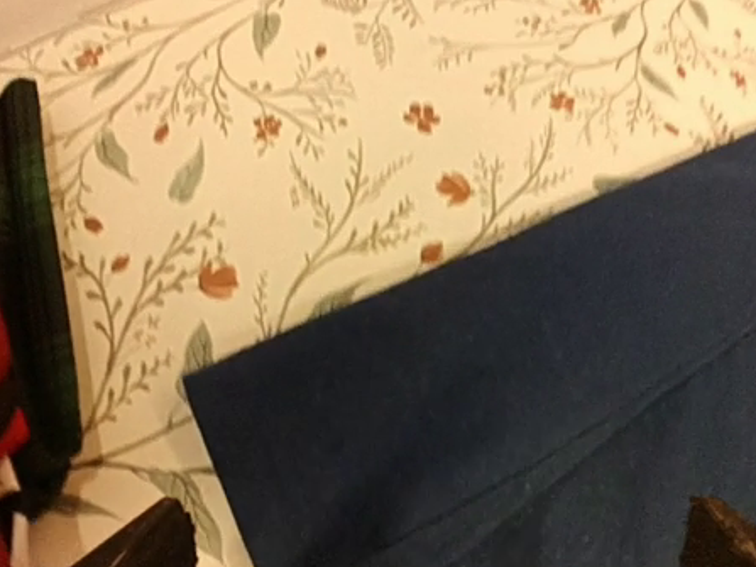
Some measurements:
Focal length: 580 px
Along the approach direction, how far is the navy garment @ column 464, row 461 past the fingertips in centimeters? 8.2 centimetres
In which direction and by how much should the end effector translate sideways to align with the navy garment in centimeters? 0.9 centimetres to the right
